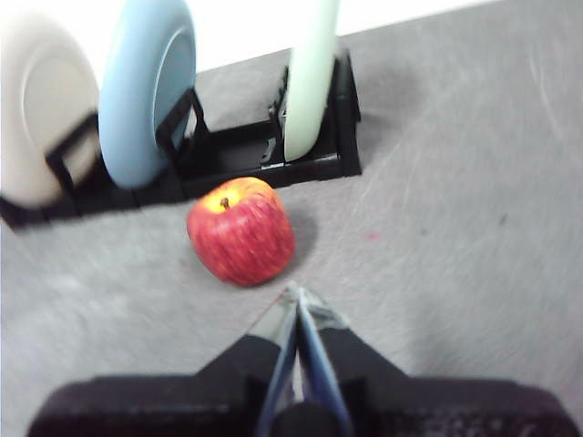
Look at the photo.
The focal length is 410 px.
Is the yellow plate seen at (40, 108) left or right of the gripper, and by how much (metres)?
Maybe 0.254 metres left.

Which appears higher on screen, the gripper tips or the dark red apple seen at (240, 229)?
The dark red apple seen at (240, 229) is higher in the photo.

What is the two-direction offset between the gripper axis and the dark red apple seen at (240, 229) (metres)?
Move 0.037 metres left and 0.031 metres down.

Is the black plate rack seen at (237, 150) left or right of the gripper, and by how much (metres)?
Maybe 0.069 metres left.

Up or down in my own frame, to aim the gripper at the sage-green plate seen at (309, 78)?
Go up.

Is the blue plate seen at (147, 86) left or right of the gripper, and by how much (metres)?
Maybe 0.122 metres left.

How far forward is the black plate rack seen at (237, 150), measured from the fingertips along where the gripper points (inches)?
Estimated 13.8 inches.

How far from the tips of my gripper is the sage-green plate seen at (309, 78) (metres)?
About 0.214 metres straight-line.

